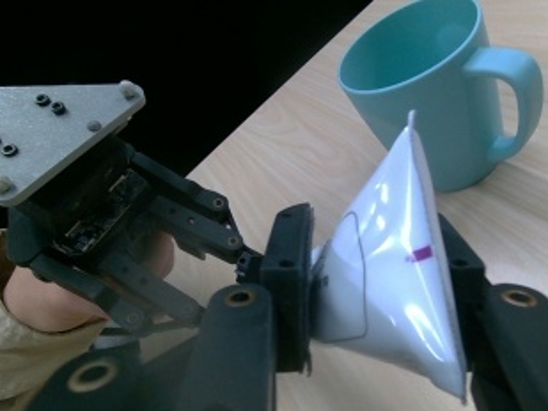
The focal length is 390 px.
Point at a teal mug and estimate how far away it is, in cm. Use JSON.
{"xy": [417, 59], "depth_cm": 26.8}
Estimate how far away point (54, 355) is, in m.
0.25
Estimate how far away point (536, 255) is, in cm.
21.2
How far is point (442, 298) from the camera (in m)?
0.07
